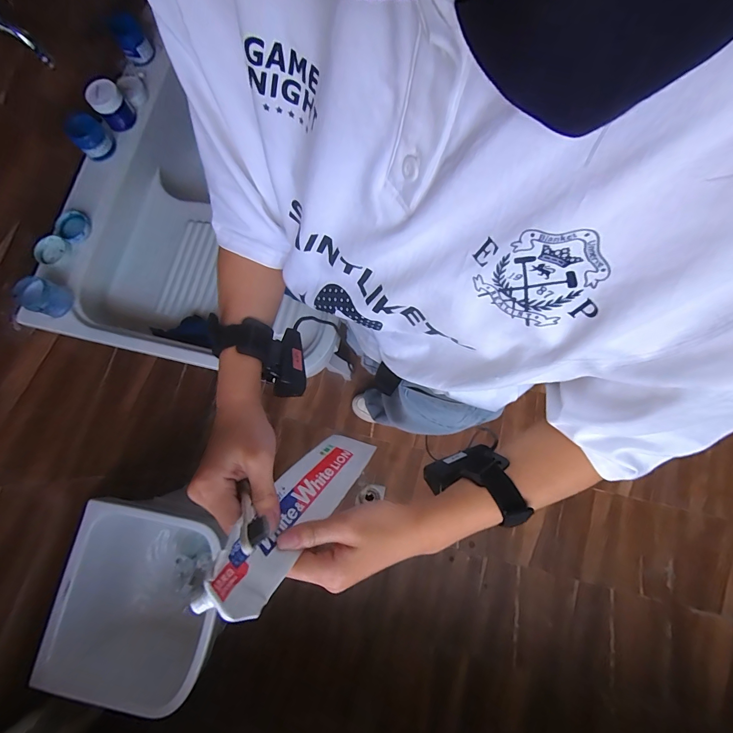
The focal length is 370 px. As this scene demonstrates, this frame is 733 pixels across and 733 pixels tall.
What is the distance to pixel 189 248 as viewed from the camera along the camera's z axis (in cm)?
75.4

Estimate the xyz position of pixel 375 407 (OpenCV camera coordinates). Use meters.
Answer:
(0.029, 0.142, 1.263)

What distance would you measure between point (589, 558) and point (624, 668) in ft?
1.152

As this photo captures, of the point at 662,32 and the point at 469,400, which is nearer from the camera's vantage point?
the point at 662,32

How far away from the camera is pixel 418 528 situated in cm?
29.5

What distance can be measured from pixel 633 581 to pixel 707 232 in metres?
1.546

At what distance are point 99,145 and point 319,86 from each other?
0.770m

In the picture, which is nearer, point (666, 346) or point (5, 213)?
point (666, 346)

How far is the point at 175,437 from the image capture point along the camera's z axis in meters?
1.225

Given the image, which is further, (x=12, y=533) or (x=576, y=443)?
(x=12, y=533)

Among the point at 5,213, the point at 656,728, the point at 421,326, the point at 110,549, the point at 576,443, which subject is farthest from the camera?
the point at 656,728

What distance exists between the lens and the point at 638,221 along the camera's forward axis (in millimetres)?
148

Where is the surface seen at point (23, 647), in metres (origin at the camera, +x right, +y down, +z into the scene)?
(-0.734, 0.602, 0.787)

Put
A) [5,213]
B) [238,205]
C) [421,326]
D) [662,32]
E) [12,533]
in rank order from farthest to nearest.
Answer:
[12,533] → [5,213] → [238,205] → [421,326] → [662,32]

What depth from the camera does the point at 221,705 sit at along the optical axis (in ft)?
3.871

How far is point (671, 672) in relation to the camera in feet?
3.934

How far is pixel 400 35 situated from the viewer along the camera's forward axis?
0.151 meters

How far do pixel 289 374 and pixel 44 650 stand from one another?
3.228 ft

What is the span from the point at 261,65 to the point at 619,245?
8.05 inches

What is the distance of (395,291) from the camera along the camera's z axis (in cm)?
24.8

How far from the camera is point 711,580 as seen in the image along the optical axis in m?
1.232

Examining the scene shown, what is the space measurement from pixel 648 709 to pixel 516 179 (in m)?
1.784

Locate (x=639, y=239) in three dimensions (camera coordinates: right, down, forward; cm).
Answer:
(11.4, -5.3, 15.4)
